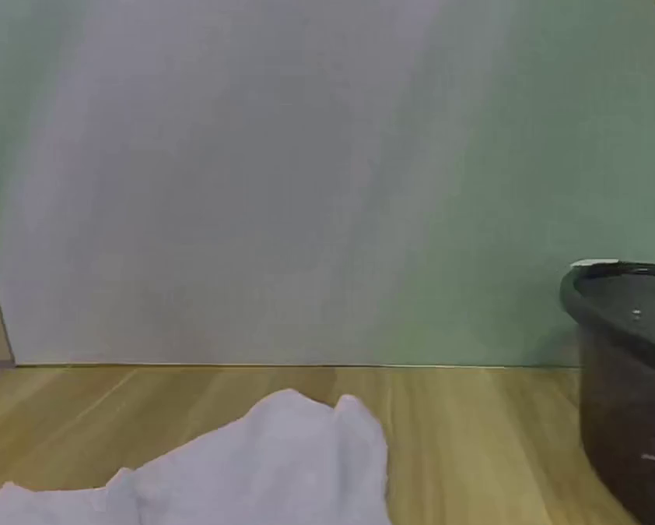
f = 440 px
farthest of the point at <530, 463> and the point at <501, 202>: the point at <501, 202>
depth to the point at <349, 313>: 59cm
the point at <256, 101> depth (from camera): 56cm
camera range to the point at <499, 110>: 54cm
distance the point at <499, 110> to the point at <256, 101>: 30cm
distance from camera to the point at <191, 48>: 55cm
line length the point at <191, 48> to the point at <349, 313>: 41cm
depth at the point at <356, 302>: 59cm
